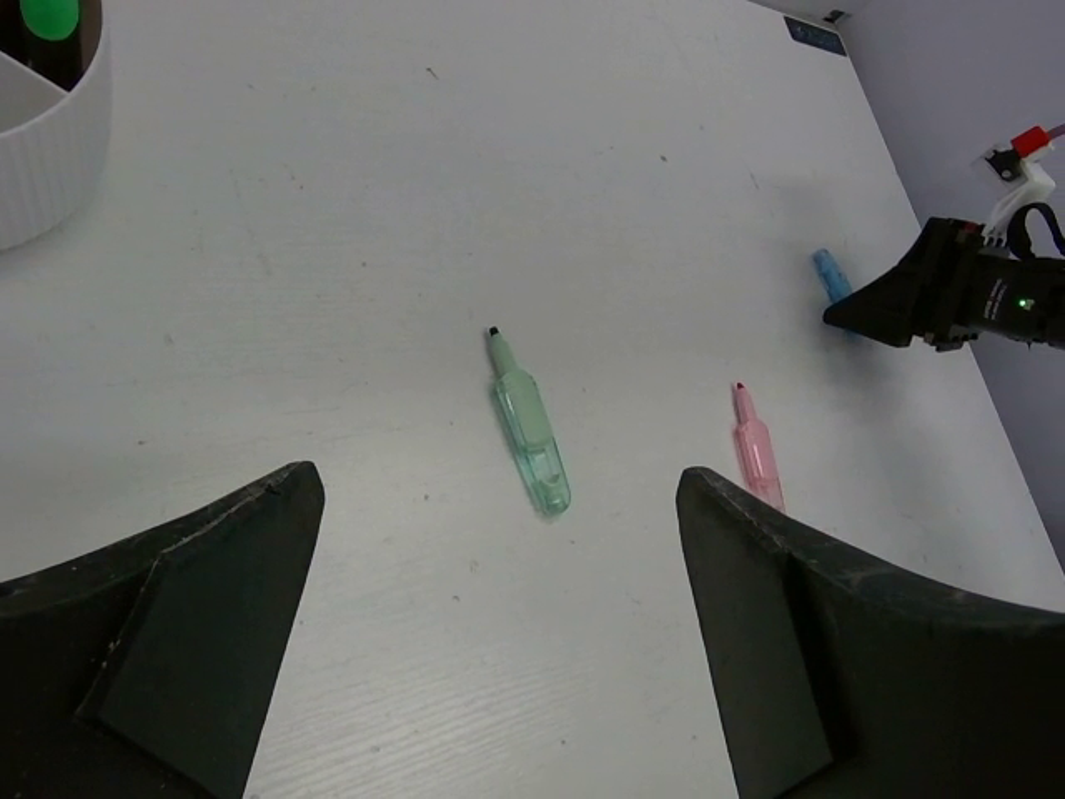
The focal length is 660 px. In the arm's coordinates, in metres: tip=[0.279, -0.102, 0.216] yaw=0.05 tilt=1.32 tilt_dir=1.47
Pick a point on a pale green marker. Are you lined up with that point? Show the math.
Pale green marker: pixel (516, 390)
Spot straight below the gripper: (301, 581)
Offset right in the image ≈ 0.106 m
Offset up in the image ≈ 0.116 m
Image right, in the arm's axes = (cos(yaw), sin(yaw)) = (cos(0.05), sin(0.05)) = (0.999, 0.050)
Image up, in the arm's axes = (-sin(yaw), cos(yaw)) = (-0.050, 0.999)
Move = offset right × image right + offset up × image up = 0.106 × (0.999, 0.050) + 0.116 × (-0.050, 0.999) = (0.100, 0.121) m
New position = tip + move = (0.279, -0.102) + (0.100, 0.121) = (0.379, 0.019) m
Distance to move = √(0.100² + 0.121²) = 0.157 m
Lined up (within 0.02 m)? 0.157 ≥ 0.02, so no
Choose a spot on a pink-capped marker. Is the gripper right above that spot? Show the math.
Pink-capped marker: pixel (756, 456)
Spot straight below the gripper: (301, 581)
Offset right in the image ≈ 0.306 m
Offset up in the image ≈ 0.107 m
Image right, in the arm's axes = (cos(yaw), sin(yaw)) = (cos(0.05), sin(0.05)) = (0.999, 0.050)
Image up, in the arm's axes = (-sin(yaw), cos(yaw)) = (-0.050, 0.999)
Move = offset right × image right + offset up × image up = 0.306 × (0.999, 0.050) + 0.107 × (-0.050, 0.999) = (0.300, 0.122) m
New position = tip + move = (0.279, -0.102) + (0.300, 0.122) = (0.579, 0.020) m
Distance to move = √(0.300² + 0.122²) = 0.324 m
Lined up (within 0.02 m)? 0.324 ≥ 0.02, so no
